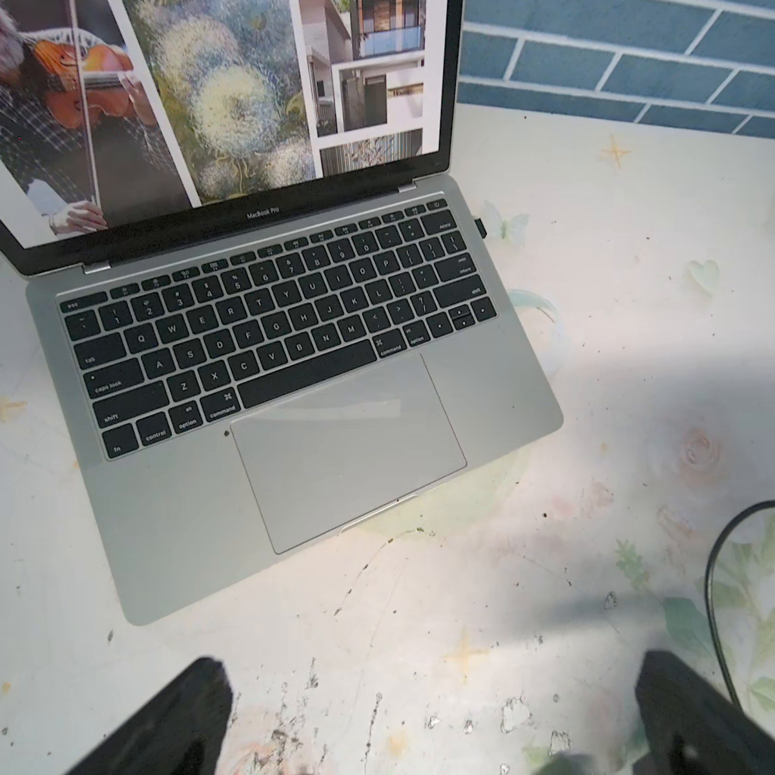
Q: From the camera's angle, does the laptop head right if it's pushed at the wireless mouse receiver?
A: Yes.
Q: Once the image is turned upside down by a half-turn rotation, is the laptop on the right or left of the wireless mouse receiver?
A: Right.
Q: Turn the image a quarter turn counterclockwise. Which of the laptop or the wireless mouse receiver would then be further left?
A: The wireless mouse receiver.
Q: Suppose the image is rotated 180 degrees. Which of the wireless mouse receiver or the laptop would end up nearer the top edge?
A: The laptop.
